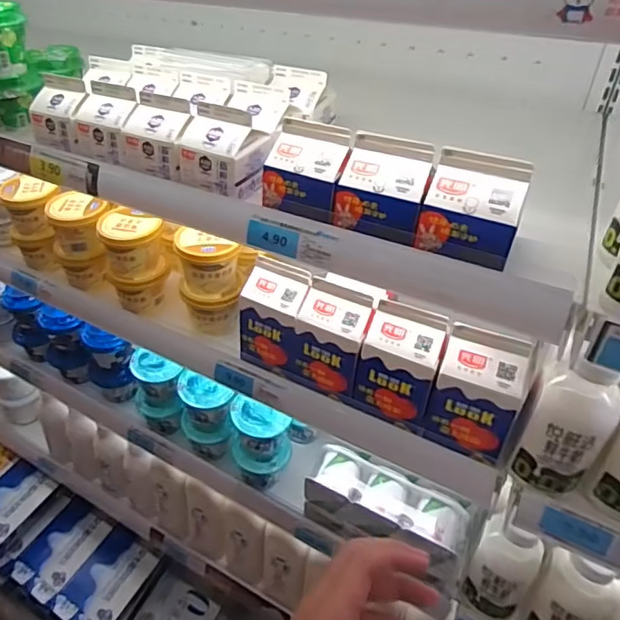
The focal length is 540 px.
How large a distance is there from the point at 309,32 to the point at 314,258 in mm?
545

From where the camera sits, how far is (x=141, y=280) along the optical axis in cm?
68.5

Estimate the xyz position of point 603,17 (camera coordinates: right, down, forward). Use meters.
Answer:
(0.166, -0.169, 0.316)

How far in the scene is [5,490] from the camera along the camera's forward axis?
1.154 meters

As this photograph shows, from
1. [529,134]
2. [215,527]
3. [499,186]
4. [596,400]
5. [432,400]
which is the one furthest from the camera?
[215,527]

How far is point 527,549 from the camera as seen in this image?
674 mm

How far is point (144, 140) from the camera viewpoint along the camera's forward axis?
536 millimetres

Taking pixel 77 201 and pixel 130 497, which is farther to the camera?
pixel 130 497

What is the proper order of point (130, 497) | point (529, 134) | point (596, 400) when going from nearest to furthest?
point (596, 400), point (529, 134), point (130, 497)

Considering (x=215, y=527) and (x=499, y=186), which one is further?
(x=215, y=527)

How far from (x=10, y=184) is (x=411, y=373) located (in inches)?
23.54

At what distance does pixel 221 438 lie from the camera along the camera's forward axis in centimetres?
83.4

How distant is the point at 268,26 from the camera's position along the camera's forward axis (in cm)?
86.4

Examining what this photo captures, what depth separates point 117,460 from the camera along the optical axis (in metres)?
1.038

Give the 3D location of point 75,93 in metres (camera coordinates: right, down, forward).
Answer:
(-0.274, -0.252, 0.571)

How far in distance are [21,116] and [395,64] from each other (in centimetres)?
57.3

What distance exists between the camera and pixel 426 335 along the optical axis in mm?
566

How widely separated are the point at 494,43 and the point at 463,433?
55.6 cm

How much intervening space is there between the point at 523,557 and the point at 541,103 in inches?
23.31

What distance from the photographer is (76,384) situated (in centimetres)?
93.7

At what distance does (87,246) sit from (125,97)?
232 millimetres

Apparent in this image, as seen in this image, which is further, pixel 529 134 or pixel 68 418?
pixel 68 418

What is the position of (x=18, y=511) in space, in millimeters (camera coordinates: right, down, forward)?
(-615, 419, 1124)
